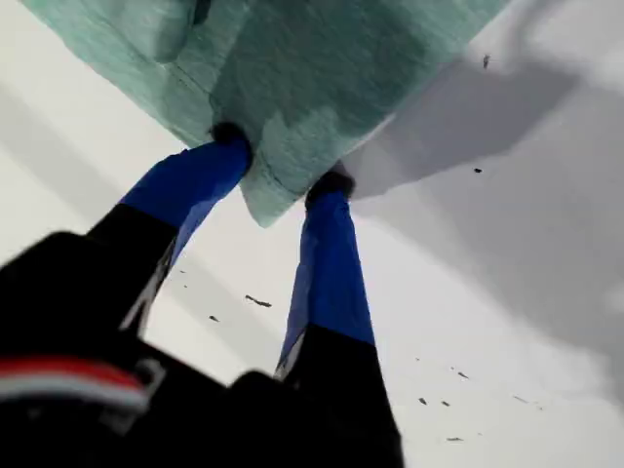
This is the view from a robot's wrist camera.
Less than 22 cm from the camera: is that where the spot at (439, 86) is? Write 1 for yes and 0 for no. 1
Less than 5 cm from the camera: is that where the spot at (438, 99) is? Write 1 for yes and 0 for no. 0
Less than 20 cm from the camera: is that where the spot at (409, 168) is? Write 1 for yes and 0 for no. 1
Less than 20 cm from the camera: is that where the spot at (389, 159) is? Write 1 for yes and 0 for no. 1
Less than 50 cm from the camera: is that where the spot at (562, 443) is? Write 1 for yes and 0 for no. 1
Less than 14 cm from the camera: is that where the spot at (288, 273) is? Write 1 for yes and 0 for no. 0
